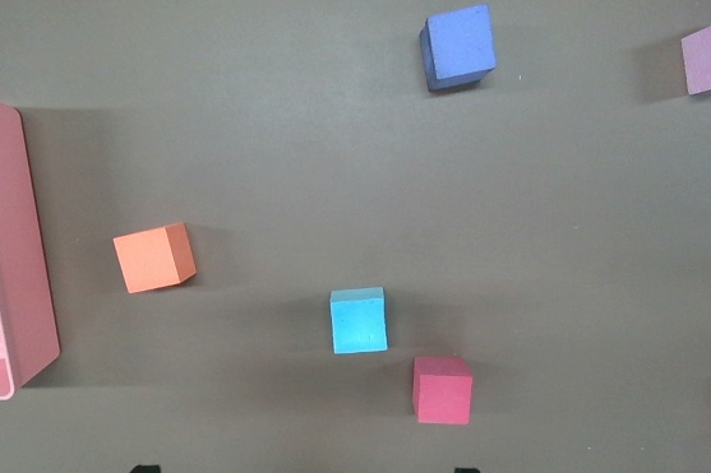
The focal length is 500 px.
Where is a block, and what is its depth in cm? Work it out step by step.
Location: (156, 260)
Endpoints: (122, 266), (190, 250)
Size in the image = sqrt((190 - 122)**2 + (266 - 250)**2) = 70 px
True size ~ 7.7 cm
Distance from the camera = focal length * true size / size in the image = 500 * 7.7 / 70 = 55.0 cm
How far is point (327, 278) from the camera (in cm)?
59.1
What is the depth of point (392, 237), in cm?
57.8
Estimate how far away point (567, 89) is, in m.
0.536
